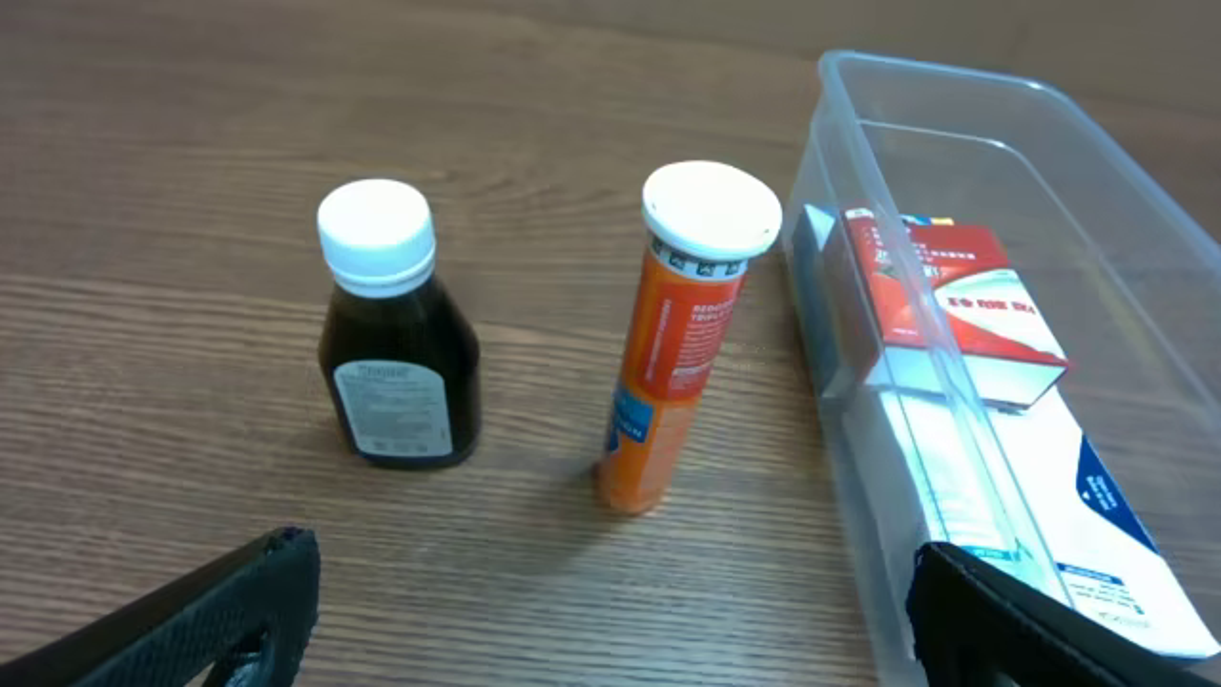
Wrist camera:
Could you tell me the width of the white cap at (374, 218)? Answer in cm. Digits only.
2.9
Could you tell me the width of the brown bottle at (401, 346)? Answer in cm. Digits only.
4.2
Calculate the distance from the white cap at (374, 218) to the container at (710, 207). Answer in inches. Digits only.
3.5
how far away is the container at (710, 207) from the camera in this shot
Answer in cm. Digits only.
14.6
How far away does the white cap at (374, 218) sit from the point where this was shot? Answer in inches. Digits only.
6.5
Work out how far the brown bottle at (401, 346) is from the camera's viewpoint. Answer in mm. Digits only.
187
